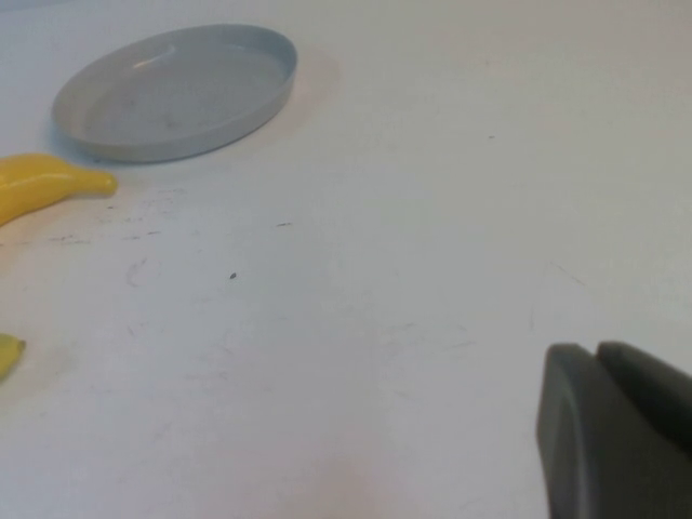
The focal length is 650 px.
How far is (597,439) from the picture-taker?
0.083 metres

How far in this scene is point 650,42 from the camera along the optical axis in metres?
0.485

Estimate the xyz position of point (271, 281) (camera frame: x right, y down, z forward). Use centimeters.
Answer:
(-3.3, 0.8, 33.3)

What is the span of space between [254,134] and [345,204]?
0.353ft

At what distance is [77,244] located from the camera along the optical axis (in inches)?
14.64

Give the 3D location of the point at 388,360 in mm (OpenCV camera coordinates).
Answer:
(23, 41, 287)

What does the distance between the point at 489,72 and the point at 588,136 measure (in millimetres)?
106

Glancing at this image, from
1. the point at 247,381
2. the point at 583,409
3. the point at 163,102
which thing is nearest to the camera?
the point at 583,409

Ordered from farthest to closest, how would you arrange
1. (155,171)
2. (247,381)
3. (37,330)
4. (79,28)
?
(79,28)
(155,171)
(37,330)
(247,381)

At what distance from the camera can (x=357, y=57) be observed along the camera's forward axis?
0.517 metres

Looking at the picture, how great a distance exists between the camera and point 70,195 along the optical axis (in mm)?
411

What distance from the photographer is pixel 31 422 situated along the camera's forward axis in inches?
11.11

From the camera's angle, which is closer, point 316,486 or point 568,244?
point 316,486

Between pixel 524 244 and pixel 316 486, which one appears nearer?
pixel 316 486

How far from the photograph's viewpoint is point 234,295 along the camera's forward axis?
327mm

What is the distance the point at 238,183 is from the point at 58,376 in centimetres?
15.9

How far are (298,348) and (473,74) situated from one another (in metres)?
0.278

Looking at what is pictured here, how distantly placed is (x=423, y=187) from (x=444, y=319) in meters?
0.106

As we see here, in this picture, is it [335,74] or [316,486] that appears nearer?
[316,486]

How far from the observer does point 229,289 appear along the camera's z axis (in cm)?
33.2

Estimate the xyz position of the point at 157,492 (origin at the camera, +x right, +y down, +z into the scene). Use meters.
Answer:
(-0.069, 0.086, 0.251)

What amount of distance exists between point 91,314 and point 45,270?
0.050m

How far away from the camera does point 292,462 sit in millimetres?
254
